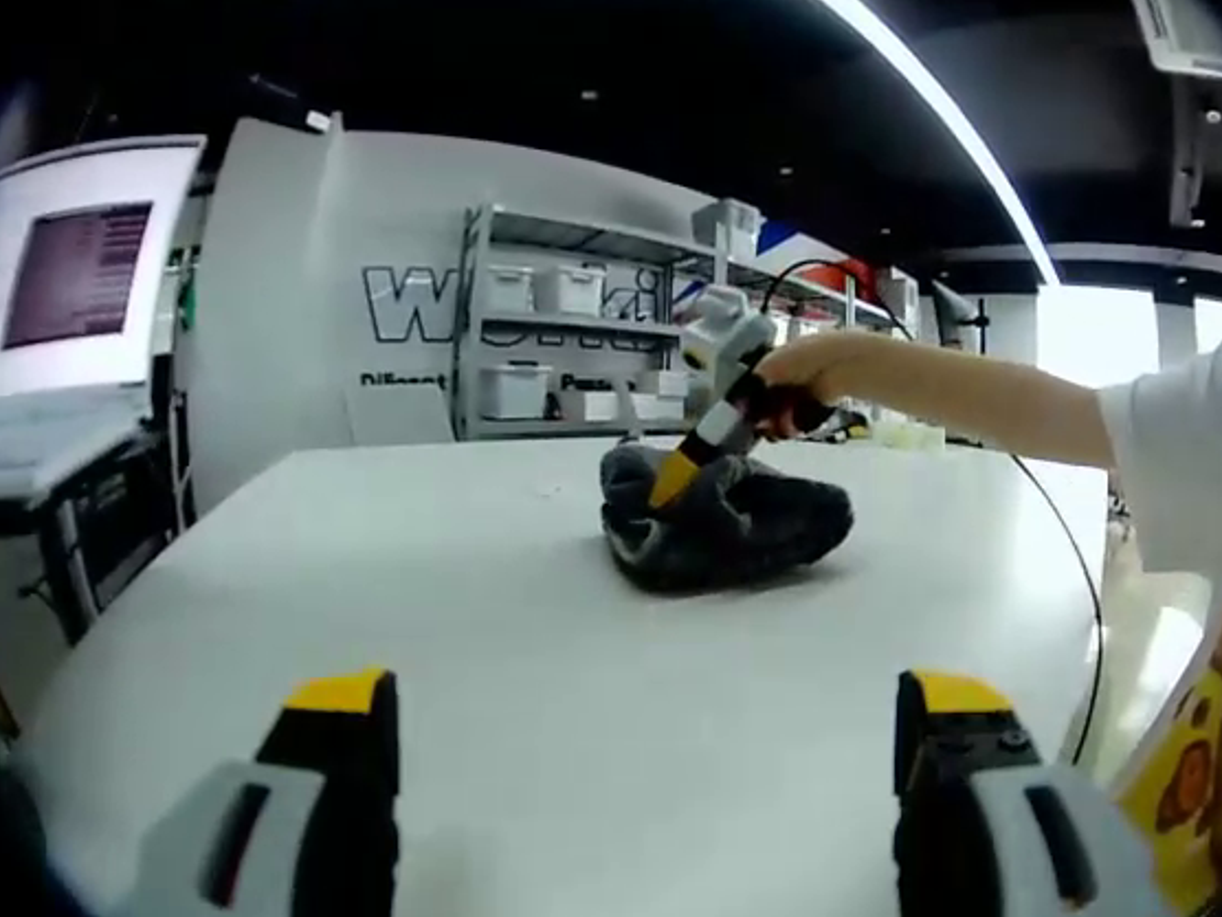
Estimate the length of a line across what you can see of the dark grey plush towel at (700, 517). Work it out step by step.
Physical size: about 21.1 cm
Edges: (603, 517), (851, 517)
Apparent size = 851 - 603 = 248 px
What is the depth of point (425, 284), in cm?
214.1
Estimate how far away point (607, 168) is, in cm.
287.9
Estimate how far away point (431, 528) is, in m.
0.42
